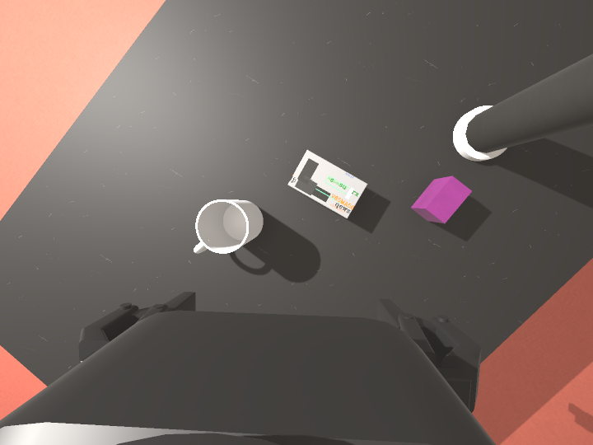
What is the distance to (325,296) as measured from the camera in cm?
49.5

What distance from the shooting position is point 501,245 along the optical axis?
0.470m

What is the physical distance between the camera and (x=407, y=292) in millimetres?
486

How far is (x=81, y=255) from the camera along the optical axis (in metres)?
0.516

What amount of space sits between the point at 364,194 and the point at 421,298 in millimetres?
223

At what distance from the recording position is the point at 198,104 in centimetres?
48.0

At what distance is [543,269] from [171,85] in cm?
76.0

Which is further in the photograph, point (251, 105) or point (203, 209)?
point (251, 105)

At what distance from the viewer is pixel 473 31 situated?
0.445 meters

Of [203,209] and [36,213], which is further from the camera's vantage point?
[36,213]

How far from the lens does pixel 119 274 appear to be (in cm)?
51.5

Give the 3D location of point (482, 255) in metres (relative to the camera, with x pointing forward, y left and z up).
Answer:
(0.473, -0.340, -0.060)

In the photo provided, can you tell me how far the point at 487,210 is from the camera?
467mm

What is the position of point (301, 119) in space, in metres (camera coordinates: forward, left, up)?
(0.472, -0.010, 0.187)

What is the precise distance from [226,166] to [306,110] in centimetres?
18.0

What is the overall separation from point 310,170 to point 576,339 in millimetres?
1470

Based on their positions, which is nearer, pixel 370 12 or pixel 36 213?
pixel 370 12
